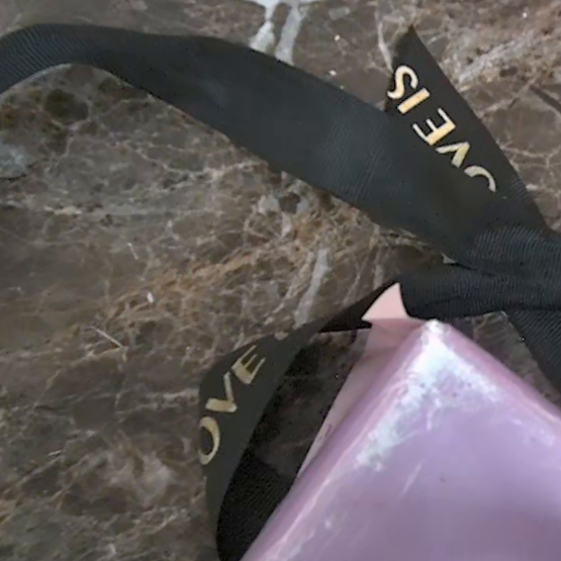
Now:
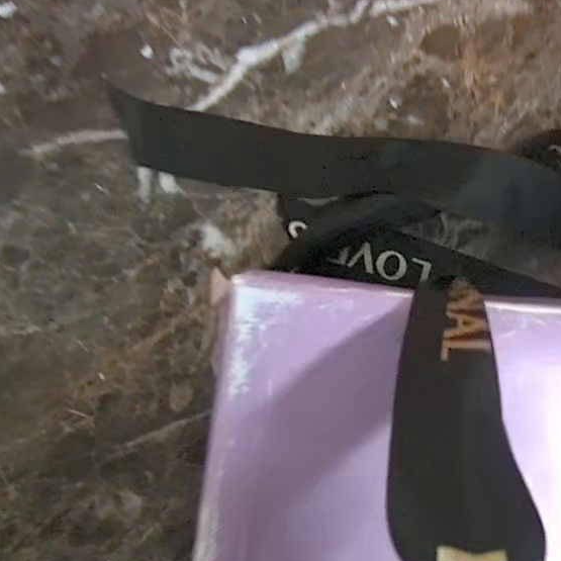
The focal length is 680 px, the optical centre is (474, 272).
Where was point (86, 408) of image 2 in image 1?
[120, 334]
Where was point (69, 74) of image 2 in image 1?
out of view
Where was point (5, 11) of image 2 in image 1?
out of view
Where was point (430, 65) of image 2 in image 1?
out of view
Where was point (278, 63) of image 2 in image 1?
out of view
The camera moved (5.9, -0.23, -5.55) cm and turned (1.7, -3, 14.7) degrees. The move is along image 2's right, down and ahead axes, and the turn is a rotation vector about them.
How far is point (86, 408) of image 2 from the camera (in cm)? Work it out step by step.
Same point in image 1: (120, 334)
Lens distortion: small, but non-square pixels can throw off triangulation
Depth ≈ 23.2 cm
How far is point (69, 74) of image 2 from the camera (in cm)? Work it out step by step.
Same point in image 1: out of view, so can't triangulate
Depth ≈ 25.8 cm
